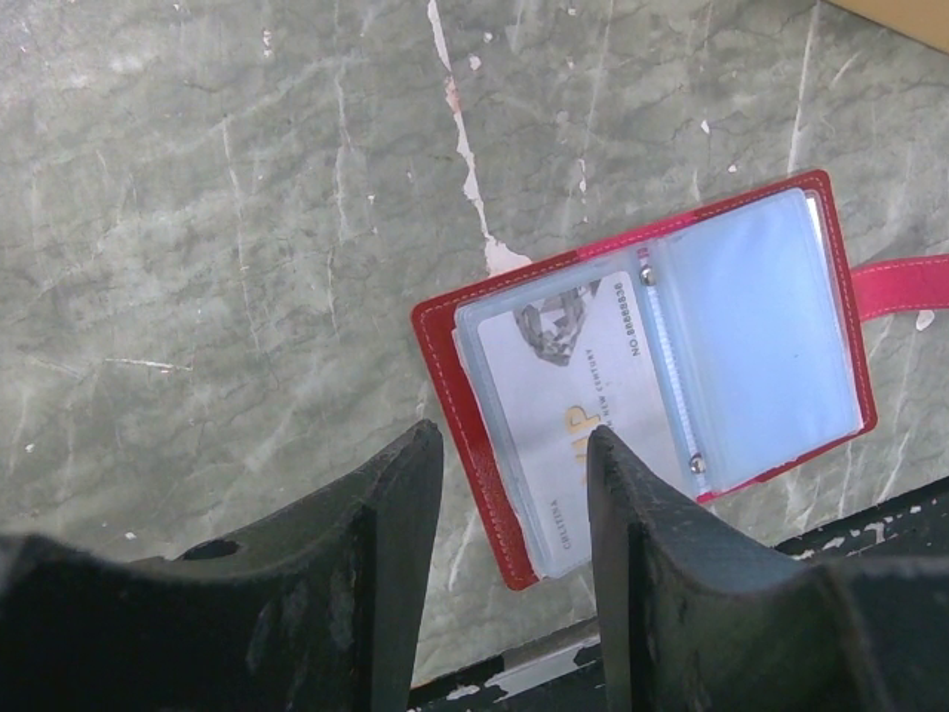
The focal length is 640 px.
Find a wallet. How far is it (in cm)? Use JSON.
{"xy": [669, 334], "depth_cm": 21.6}
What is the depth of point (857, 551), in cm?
26.8
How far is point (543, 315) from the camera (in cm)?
19.9
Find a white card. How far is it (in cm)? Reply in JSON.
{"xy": [565, 347], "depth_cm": 20.3}
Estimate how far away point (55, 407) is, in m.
0.17
